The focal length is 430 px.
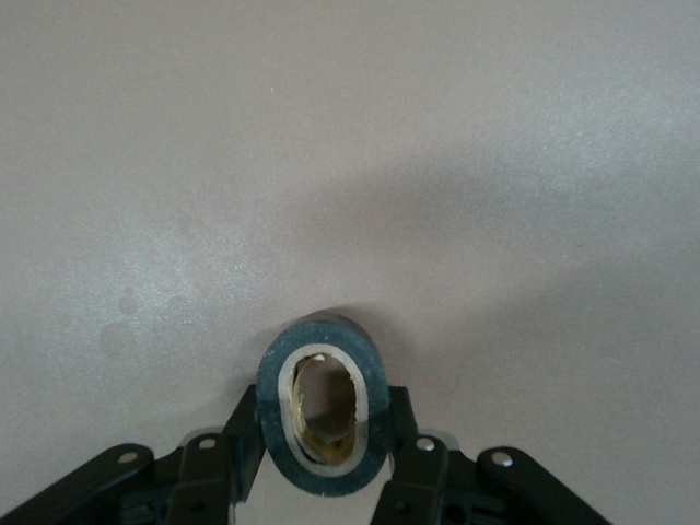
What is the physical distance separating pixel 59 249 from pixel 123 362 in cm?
4.9

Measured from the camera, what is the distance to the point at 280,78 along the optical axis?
0.508 feet

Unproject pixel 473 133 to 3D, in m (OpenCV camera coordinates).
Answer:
(0.044, -0.049, 0.155)

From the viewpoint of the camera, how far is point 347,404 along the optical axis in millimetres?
157

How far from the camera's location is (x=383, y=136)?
15.6cm

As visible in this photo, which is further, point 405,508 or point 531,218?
point 531,218

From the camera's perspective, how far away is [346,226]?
158mm

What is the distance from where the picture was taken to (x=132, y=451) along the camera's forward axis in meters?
0.109

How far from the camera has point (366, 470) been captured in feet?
0.454

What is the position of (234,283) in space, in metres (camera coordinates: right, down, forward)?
(-0.045, 0.006, 0.159)

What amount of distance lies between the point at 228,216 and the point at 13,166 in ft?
0.272

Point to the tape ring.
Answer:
(323,405)

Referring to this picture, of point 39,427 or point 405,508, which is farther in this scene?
point 39,427

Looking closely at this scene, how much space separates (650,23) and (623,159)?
0.160 feet

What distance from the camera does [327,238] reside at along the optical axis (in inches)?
6.22

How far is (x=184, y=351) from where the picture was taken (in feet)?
0.529

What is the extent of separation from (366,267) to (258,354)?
0.173 ft
